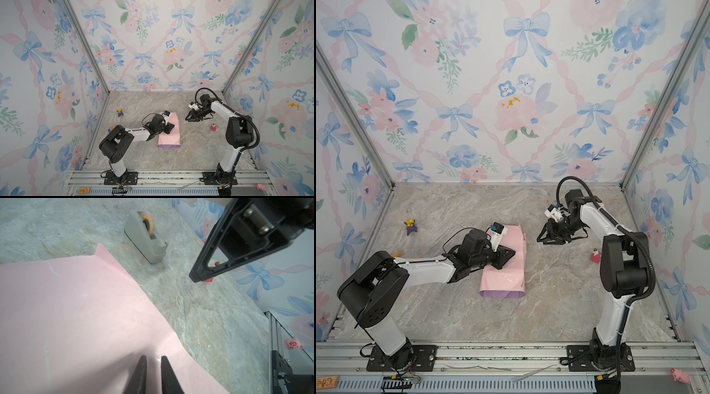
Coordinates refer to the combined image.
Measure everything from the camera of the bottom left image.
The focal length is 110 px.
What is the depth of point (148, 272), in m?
0.257
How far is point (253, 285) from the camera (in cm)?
48.7
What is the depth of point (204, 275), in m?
0.134
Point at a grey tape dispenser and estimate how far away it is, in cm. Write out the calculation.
Pixel: (144, 235)
Edges: (132, 242), (155, 230)
Size in the image = sqrt((155 - 132)^2 + (242 - 230)^2) = 26 px
Real size ≈ 6.2 cm
Depth = focal length * real size / size in the image = 110 * 6.2 / 26 = 26.2 cm
